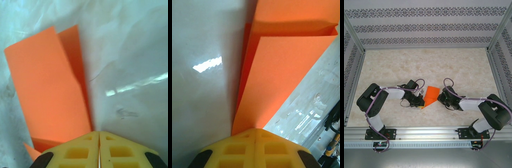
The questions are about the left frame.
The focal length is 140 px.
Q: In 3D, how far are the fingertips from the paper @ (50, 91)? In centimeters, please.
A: approx. 6.2 centimeters
